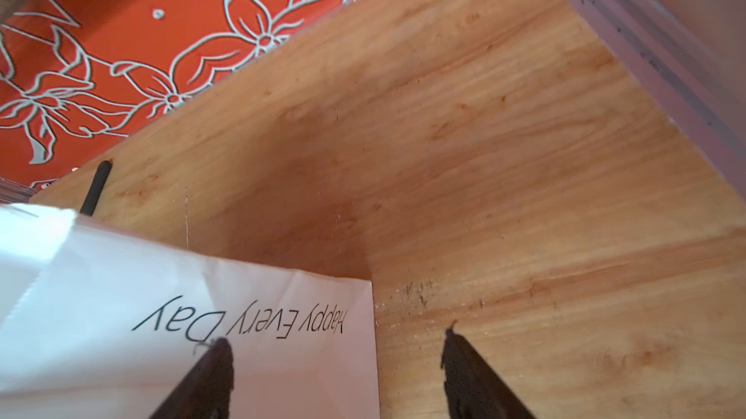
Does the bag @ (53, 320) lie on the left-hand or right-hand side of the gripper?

left

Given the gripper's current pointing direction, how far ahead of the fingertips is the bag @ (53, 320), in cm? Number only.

1.7

